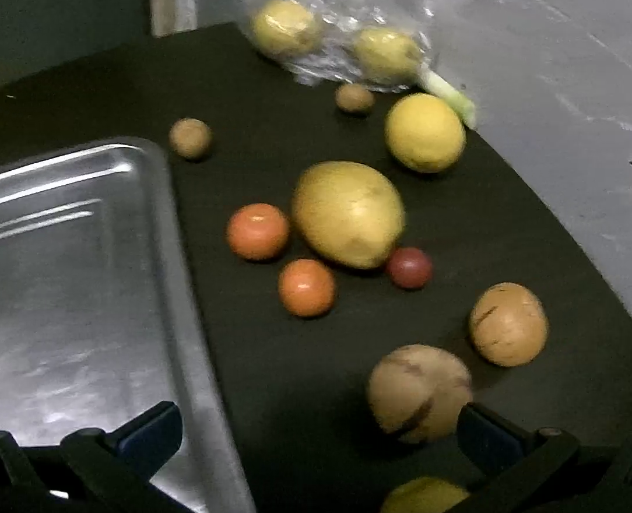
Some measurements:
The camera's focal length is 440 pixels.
Query: Compare the depth of the spot at 169,214 and the spot at 153,25; which is closer to the camera? Answer in a sentence.
Result: Of the spot at 169,214 and the spot at 153,25, the shallower in depth is the spot at 169,214.
Query: Find the distance between the spot at 375,231 and the camera. Answer in mm. Answer in a sentence.
Result: In this image, the depth of the spot at 375,231 is roughly 222 mm.
Query: Calculate the distance from the spot at 146,368 to the spot at 153,25. Answer in mm. Answer in a sentence.
Result: The real-world distance between the spot at 146,368 and the spot at 153,25 is approximately 689 mm.
Query: The spot at 405,393 — depth (mm)? Answer in a sentence.
Result: The distance between the camera and the spot at 405,393 comes out to 180 mm.
Query: Of the two, the spot at 146,368 and the spot at 5,172, which one is farther back? Answer in a sentence.
Result: Of the spot at 146,368 and the spot at 5,172, the camera is farther from the spot at 5,172.
